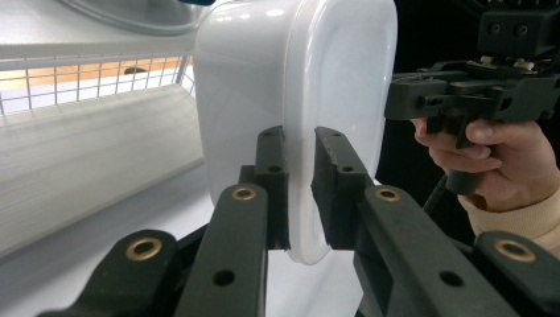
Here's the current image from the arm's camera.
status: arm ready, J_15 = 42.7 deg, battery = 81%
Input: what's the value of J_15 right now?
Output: J_15 is at 42.7 degrees.
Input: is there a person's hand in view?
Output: yes, on the right
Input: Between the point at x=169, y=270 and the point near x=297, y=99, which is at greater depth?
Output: The point near x=297, y=99.
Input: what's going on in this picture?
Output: a black gripper is holding the edge of a white plastic tub near a wire rack, while a person's hand grips a black device on the right.
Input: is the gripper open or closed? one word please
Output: closed
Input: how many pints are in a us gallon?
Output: 8 pints
